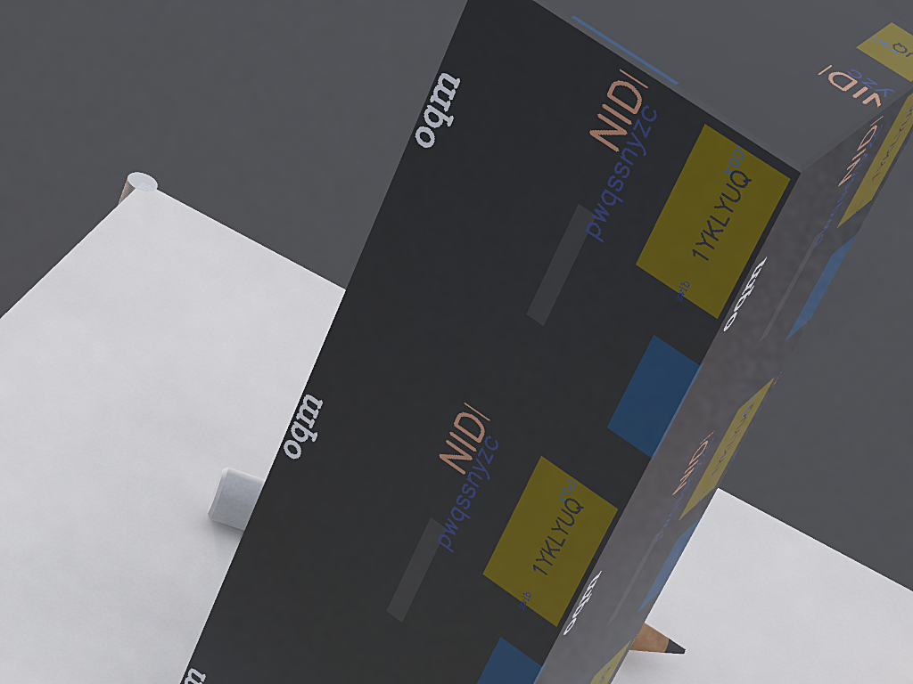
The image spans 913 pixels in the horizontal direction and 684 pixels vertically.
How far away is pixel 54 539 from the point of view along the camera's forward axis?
2.118 feet

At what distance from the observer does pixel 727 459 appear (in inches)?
22.37

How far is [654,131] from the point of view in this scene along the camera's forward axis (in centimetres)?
47.2

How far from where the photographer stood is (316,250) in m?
3.38

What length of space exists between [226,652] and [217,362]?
165 millimetres

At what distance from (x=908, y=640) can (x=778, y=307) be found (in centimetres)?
24.1

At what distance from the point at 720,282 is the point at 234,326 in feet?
0.92

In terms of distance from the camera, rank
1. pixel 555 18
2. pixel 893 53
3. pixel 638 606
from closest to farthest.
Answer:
pixel 555 18 → pixel 893 53 → pixel 638 606

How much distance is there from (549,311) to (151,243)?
0.28 m

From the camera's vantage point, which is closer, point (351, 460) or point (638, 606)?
point (351, 460)

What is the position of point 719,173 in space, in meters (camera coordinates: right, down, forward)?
(0.045, -0.029, 0.469)

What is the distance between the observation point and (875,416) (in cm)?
353.4

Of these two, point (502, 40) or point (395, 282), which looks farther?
point (395, 282)

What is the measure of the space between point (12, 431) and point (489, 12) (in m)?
0.23

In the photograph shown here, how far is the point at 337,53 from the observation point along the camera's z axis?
148.34 inches

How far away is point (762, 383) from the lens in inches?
21.69

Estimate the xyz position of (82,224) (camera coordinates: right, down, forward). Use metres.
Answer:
(-0.441, -0.138, 3.244)

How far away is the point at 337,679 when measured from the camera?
55.5 cm

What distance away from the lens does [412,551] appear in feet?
1.75

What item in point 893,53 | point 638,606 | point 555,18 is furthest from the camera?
point 638,606

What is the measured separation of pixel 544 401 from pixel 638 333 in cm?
2.6

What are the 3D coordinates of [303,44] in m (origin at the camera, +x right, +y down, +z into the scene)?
(-0.209, -0.407, 3.756)

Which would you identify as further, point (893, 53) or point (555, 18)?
point (893, 53)
